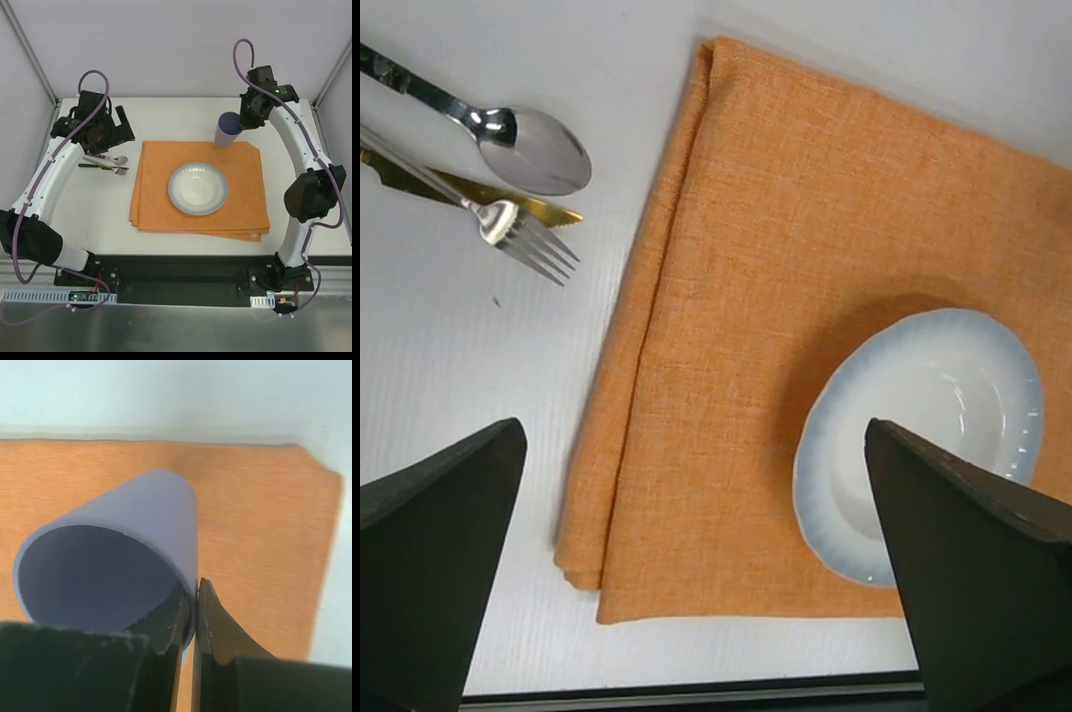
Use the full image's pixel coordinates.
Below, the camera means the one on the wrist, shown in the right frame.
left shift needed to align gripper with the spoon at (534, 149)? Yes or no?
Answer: yes
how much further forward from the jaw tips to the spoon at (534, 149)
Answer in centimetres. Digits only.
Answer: 19.6
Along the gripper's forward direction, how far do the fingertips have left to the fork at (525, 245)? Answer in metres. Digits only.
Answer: 0.178
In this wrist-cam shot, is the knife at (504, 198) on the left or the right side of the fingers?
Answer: left
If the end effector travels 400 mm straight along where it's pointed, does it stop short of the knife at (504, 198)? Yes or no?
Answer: no
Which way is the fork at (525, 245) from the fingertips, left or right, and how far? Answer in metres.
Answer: left by 0.096
